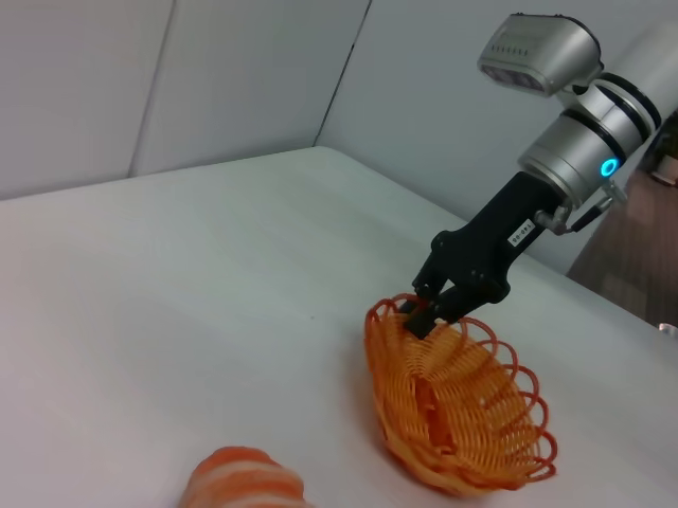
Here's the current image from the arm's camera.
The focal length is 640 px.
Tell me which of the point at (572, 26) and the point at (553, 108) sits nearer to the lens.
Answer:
The point at (572, 26).
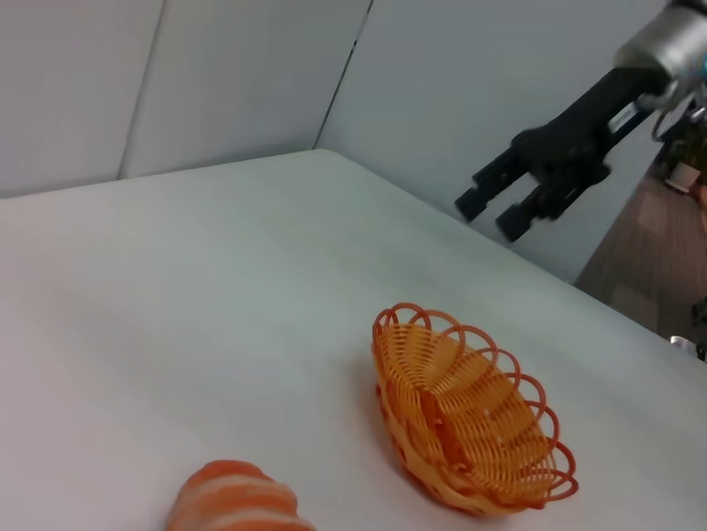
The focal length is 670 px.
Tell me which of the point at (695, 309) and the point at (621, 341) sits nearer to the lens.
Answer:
The point at (621, 341).
